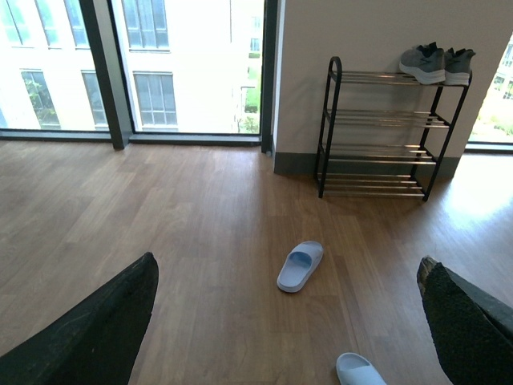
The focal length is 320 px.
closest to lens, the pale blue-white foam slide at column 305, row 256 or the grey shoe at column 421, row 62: The pale blue-white foam slide
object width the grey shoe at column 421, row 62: 0.15 meters
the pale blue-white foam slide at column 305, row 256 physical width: 0.09 meters
